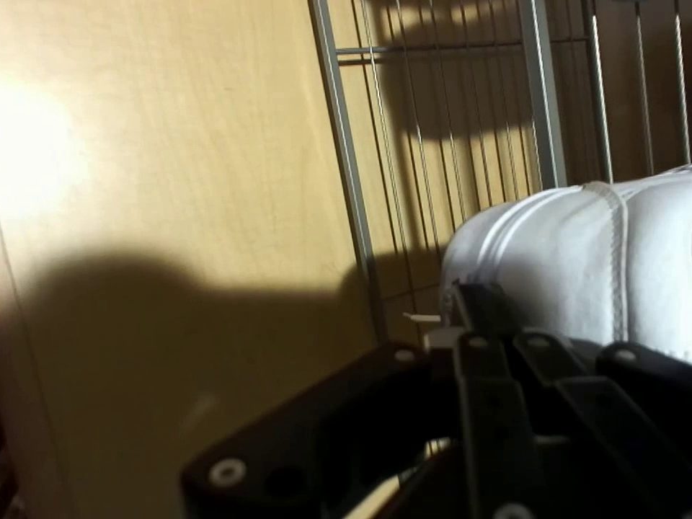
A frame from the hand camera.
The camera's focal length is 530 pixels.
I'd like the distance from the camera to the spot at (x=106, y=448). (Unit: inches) 14.4 inches
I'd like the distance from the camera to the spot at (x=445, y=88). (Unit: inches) 18.3 inches
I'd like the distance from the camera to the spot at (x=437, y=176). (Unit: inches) 18.5 inches
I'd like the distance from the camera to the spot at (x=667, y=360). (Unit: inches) 4.5 inches
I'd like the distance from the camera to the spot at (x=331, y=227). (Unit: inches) 16.8 inches
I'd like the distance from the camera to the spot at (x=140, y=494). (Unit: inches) 14.8 inches
